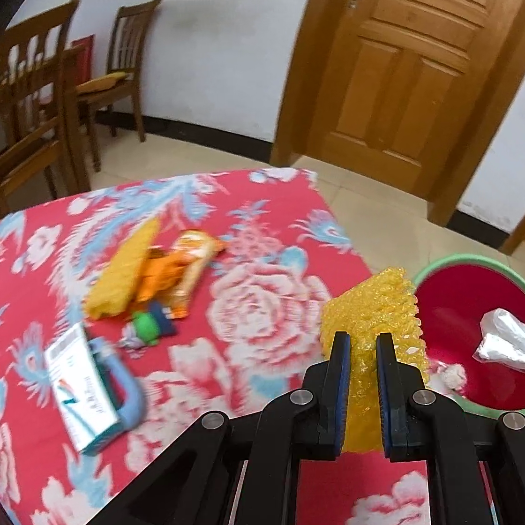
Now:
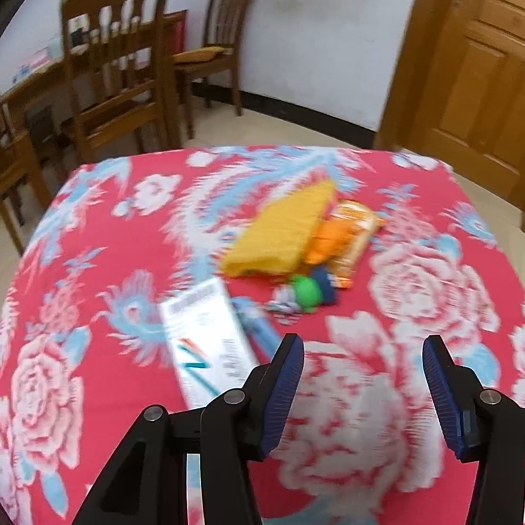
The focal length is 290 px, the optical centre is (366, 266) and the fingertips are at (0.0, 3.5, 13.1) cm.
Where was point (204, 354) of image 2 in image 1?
[73, 391]
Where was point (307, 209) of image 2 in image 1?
[132, 251]
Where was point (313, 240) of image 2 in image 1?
[141, 279]
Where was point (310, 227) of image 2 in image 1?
[135, 268]
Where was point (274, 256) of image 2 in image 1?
[107, 300]
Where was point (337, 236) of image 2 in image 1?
[162, 271]
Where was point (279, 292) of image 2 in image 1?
[124, 329]
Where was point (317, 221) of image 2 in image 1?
[141, 261]
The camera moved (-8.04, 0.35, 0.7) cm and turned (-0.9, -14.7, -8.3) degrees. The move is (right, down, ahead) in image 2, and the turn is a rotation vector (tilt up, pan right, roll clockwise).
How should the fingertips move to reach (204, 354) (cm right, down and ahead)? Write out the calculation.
In image 1: (73, 391)
Lens distortion: too large to triangulate
Depth: about 14.7 cm
Right of the camera: about -9.6 cm
Down from the camera: about 5.2 cm
From the fingertips = (right, down, depth) - fingertips = (-9.6, 5.2, 14.7) - (0.0, 3.5, 13.1) = (-9.6, 1.7, 1.6) cm
Would the fingertips close on that exact spot? no
